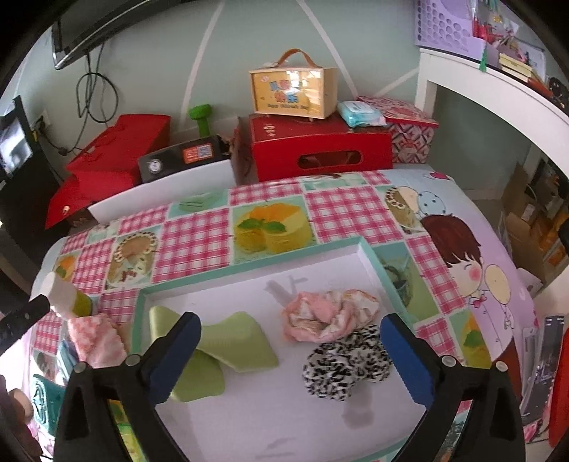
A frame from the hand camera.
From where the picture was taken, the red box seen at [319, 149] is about 42.9 centimetres away.
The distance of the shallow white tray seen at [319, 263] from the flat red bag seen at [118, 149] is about 53.0 centimetres.
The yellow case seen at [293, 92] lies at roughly 42.0 centimetres from the camera.
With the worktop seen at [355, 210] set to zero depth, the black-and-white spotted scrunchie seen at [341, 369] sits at -16.5 centimetres.
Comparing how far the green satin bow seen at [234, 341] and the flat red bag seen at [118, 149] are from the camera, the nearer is the green satin bow.
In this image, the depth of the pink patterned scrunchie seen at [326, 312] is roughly 19.4 centimetres.
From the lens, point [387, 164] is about 46.1 centimetres away.
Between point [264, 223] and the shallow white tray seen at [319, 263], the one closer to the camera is the shallow white tray seen at [319, 263].
